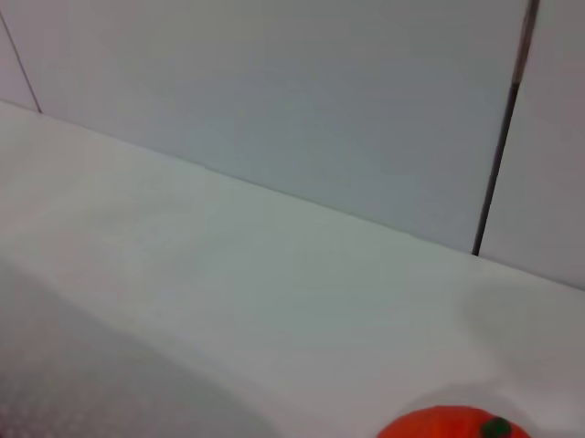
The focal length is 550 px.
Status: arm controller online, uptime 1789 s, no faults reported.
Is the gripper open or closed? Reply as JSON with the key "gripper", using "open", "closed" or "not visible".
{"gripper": "not visible"}
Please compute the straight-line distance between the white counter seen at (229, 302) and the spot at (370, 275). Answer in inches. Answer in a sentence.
The estimated distance from the spot at (370, 275) to the white counter seen at (229, 302) is 4.7 in.
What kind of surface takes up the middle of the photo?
It is a plain, pale, flat surface that meets upright white panels at the back.
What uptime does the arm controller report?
The arm controller reports an uptime of 1789 s.
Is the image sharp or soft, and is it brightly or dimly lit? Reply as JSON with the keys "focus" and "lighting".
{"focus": "soft", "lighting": "dim"}
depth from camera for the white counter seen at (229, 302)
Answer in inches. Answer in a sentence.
The white counter seen at (229, 302) sits 17.9 in from the camera.
